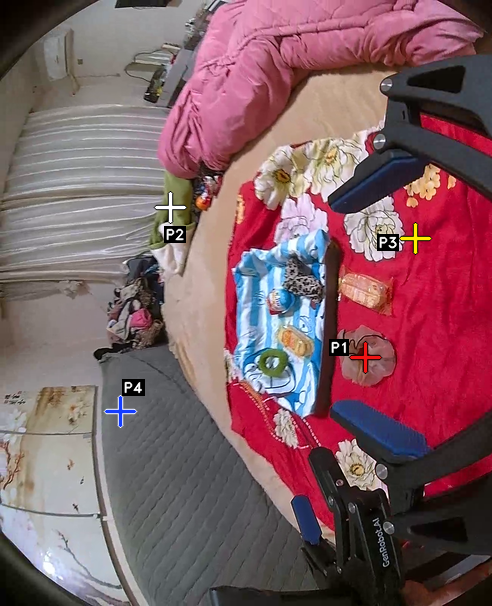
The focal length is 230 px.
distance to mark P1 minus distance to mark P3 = 2.3 inches
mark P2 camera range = 35.8 inches
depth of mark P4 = 40.5 inches
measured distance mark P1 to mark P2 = 38.0 inches
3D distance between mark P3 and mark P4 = 57.3 inches
